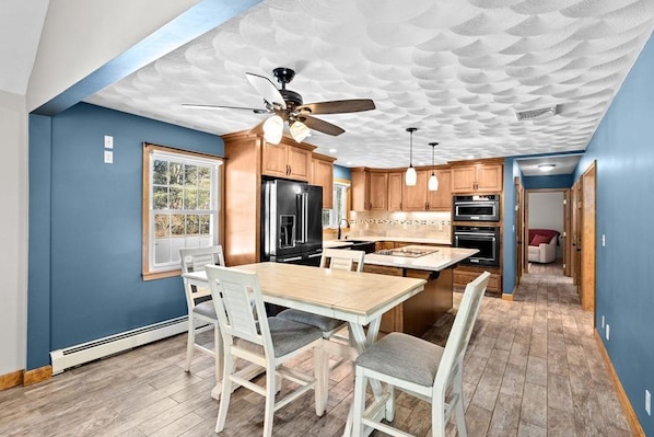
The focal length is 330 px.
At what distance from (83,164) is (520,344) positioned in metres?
4.71

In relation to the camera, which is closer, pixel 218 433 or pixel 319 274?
pixel 218 433

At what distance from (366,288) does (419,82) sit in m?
1.62

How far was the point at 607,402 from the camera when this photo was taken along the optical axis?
7.98ft

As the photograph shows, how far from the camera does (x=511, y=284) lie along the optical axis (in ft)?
17.8

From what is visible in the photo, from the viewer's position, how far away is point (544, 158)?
5.37 m

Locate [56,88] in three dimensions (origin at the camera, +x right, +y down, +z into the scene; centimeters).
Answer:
(-186, -90, 226)

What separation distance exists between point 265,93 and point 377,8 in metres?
0.82

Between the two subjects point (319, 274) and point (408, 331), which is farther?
point (408, 331)

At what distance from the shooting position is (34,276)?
2733mm

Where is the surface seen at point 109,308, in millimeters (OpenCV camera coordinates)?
(-2120, 874, 3235)

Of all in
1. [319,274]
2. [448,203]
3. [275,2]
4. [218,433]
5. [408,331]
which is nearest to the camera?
[275,2]

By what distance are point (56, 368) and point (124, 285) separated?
0.83m

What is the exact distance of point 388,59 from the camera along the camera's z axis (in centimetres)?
214

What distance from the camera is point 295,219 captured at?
4383 millimetres

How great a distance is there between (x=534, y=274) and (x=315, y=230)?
599 cm

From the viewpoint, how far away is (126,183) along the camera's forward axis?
3.34 m

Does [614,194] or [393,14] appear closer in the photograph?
[393,14]

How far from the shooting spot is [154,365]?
3012 millimetres

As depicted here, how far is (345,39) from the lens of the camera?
1911 mm

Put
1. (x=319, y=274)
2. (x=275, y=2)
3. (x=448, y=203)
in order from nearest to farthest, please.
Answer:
(x=275, y=2) → (x=319, y=274) → (x=448, y=203)

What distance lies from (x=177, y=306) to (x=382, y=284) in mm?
2654

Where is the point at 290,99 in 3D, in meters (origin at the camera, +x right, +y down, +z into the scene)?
(-0.25, -0.81, 2.22)
